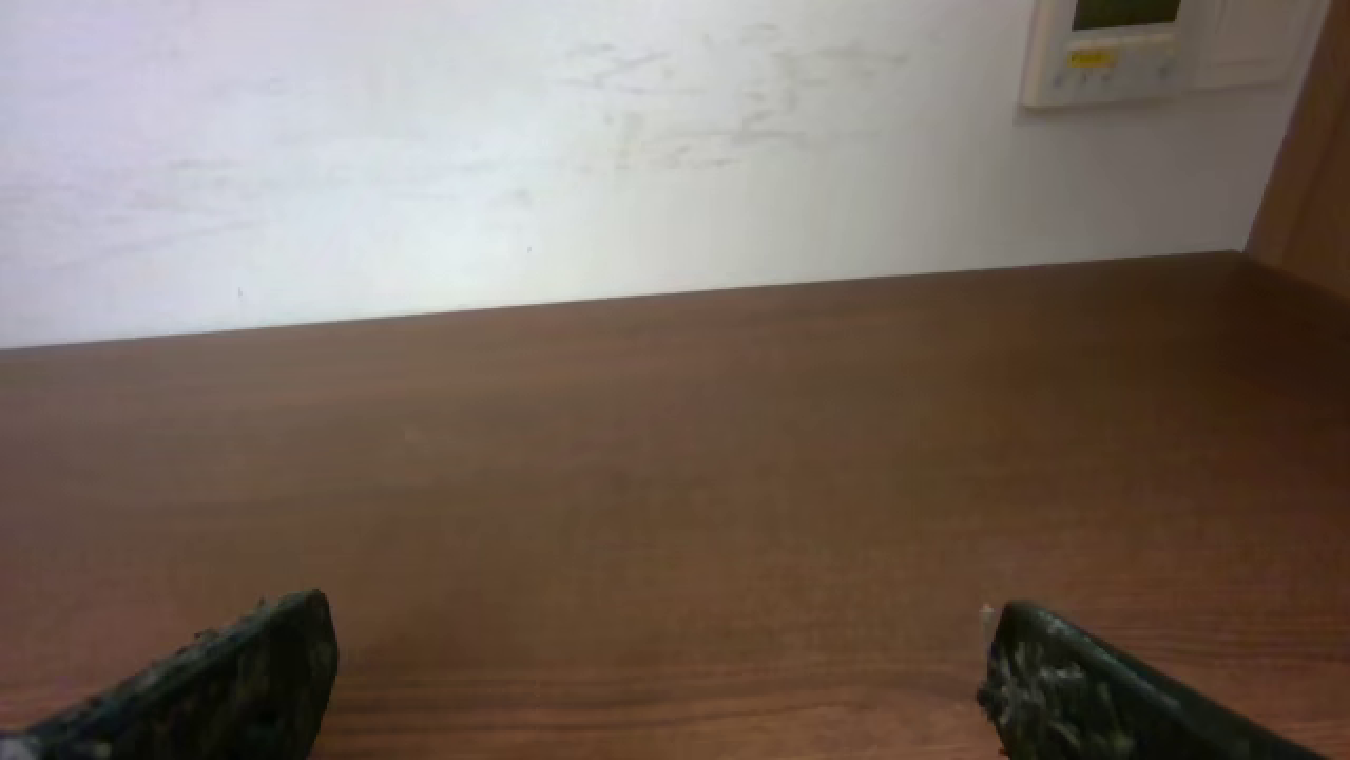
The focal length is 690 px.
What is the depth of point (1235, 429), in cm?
39.4
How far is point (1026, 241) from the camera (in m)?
0.617
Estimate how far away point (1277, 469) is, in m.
0.363
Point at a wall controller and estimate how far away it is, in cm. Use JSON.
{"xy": [1119, 49], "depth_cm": 52.7}
